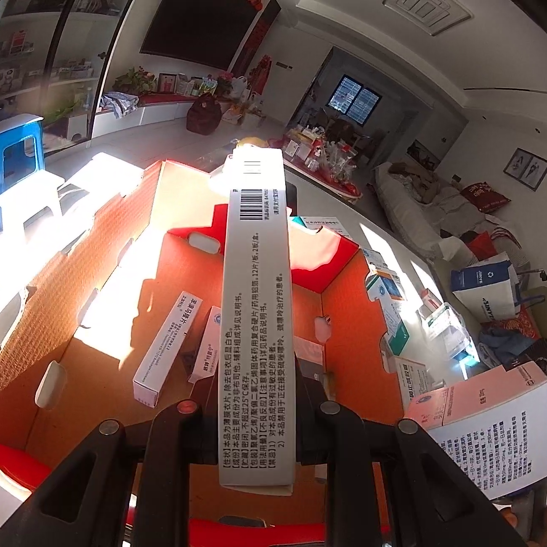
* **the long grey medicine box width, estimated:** 23 millimeters
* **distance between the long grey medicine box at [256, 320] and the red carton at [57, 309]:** 154 millimeters
